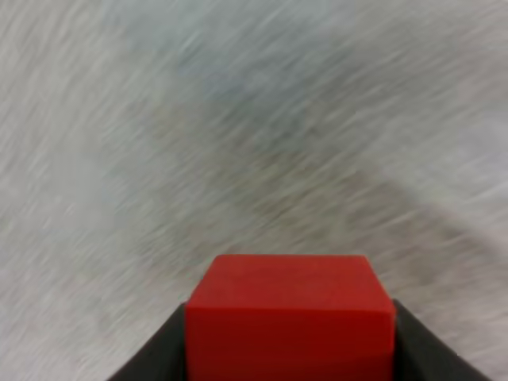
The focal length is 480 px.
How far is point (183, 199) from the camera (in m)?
0.243
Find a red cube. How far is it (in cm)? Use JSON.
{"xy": [271, 317], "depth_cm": 8.7}
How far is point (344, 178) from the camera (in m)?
0.242
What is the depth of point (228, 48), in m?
0.239
